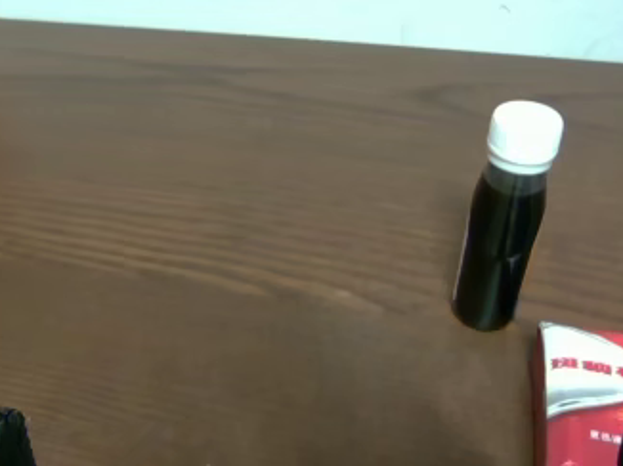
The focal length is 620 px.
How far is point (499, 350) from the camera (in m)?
0.306
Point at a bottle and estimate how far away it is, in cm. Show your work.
Location: (526, 123)
Edge pixels: (470, 207), (539, 223)
Apparent size = sqrt((539 - 470)^2 + (223 - 207)^2) = 71 px
True size: about 3.1 cm
Distance = focal length * true size / apparent size = 620 * 3.1 / 71 = 27.1 cm
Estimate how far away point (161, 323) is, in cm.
32.2
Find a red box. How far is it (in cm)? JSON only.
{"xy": [602, 369], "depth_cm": 25.7}
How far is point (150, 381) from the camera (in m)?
0.294
